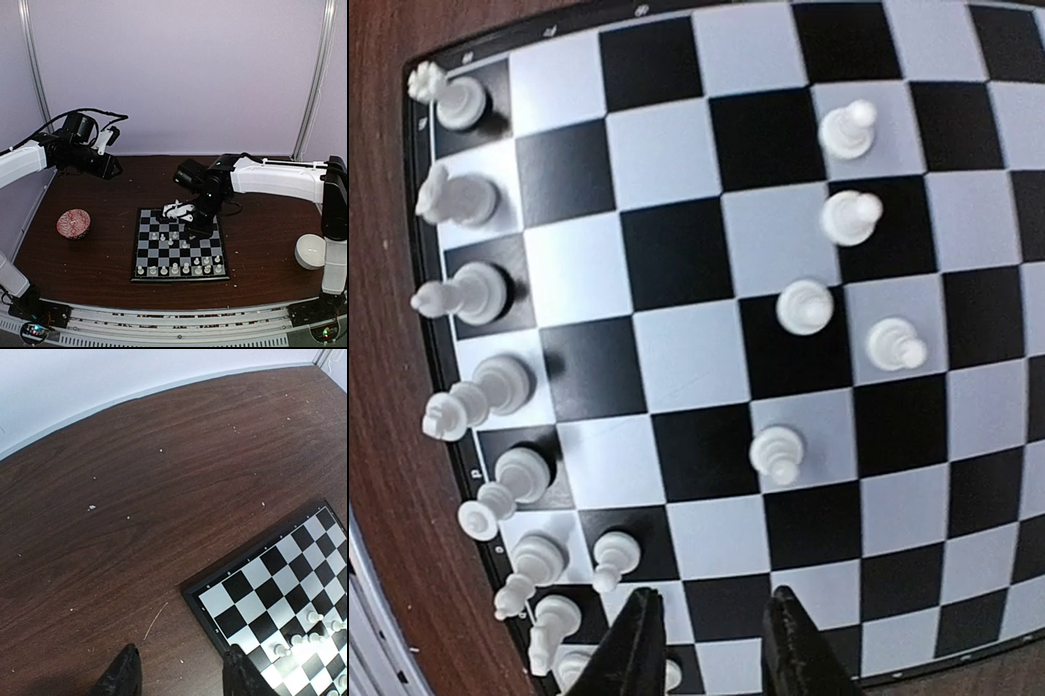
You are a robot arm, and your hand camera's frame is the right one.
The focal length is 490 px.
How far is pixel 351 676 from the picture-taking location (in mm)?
209

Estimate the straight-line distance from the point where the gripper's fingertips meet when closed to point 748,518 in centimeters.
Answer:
6.5

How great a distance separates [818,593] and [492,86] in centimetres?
21.0

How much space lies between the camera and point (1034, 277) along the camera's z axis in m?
0.137

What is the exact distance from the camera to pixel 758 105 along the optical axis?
137 mm

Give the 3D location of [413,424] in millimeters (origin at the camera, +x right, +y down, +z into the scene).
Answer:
(-117, 32, 179)

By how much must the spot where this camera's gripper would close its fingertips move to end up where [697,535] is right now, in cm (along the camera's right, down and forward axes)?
(-0.3, 0.9, 6.6)

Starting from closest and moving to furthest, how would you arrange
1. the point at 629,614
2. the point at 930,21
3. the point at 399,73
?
the point at 629,614, the point at 930,21, the point at 399,73

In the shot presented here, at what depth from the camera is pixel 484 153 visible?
0.473 ft

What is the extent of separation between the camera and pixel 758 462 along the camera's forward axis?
147 mm

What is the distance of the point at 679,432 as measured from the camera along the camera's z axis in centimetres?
15.3

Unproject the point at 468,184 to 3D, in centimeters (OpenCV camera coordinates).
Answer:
(-7.0, -5.0, 13.5)

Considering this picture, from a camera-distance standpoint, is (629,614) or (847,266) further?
(847,266)

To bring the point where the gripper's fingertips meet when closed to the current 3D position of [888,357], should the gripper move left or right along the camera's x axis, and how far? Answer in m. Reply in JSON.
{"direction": "right", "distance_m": 0.053}

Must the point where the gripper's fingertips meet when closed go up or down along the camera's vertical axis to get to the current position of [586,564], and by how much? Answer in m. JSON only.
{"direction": "down", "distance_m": 0.024}

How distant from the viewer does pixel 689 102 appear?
0.453 feet

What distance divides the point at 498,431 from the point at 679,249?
86 mm

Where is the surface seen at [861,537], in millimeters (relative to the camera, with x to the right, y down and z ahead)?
(56, 65, 154)

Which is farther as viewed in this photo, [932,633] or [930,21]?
[932,633]

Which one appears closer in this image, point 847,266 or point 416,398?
point 847,266

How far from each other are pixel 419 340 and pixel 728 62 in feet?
0.496

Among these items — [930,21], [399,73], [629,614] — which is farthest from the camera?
[399,73]

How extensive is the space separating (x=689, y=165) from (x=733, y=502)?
0.350ft

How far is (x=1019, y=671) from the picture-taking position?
0.179m

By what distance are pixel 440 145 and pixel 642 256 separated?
0.275 ft

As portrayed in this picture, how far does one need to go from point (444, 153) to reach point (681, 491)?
0.141 meters

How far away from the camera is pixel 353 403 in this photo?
7.11 inches
